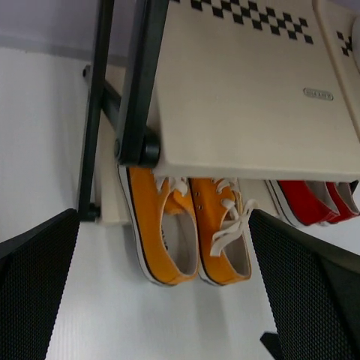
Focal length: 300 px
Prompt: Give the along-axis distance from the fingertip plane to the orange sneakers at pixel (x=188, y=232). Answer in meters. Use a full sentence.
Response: In the pointing direction, the distance still to close between the jaws and the orange sneakers at pixel (x=188, y=232) is 0.10 meters.

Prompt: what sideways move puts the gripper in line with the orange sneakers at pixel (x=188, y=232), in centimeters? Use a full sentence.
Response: To line the gripper up with the orange sneakers at pixel (x=188, y=232), it needs to move 3 centimeters to the right.

